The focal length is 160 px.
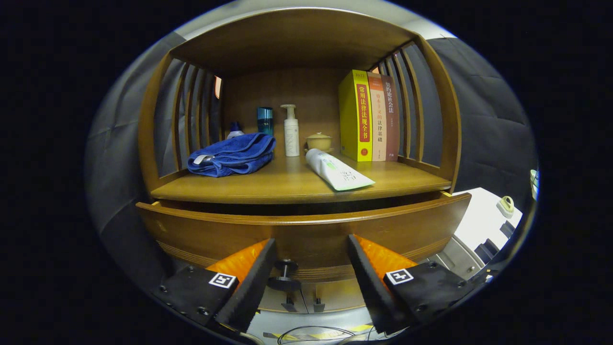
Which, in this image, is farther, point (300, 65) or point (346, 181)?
point (300, 65)

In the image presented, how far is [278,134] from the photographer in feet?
1.72

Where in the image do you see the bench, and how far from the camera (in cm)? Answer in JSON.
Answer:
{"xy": [287, 184], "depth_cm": 23.8}

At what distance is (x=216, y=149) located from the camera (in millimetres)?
315

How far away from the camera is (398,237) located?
0.15 meters

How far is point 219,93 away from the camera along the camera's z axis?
43.5 cm

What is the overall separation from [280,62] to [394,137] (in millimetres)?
470

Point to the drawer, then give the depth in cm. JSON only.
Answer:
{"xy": [306, 230], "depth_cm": 13.8}

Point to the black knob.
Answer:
[284,274]

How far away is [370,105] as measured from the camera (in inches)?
13.08

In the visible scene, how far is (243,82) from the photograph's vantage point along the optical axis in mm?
451

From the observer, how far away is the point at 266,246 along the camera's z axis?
0.402 feet

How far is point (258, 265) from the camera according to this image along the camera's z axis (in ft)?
0.30

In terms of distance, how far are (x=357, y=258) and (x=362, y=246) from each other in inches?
0.73

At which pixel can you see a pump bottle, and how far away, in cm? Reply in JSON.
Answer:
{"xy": [290, 132], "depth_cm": 48.6}

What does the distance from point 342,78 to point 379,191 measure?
0.52 meters

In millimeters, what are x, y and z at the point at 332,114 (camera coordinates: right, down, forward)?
(76, -258, 507)

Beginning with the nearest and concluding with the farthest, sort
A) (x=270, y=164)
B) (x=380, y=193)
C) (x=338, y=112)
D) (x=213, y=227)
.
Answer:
(x=213, y=227) → (x=380, y=193) → (x=270, y=164) → (x=338, y=112)

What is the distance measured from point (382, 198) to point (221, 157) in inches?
12.36

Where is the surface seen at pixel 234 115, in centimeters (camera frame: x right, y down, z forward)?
(-28.7, -27.3, 49.8)

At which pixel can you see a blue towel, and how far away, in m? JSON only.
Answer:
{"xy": [232, 155], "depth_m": 0.299}

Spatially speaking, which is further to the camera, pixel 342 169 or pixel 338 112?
pixel 338 112
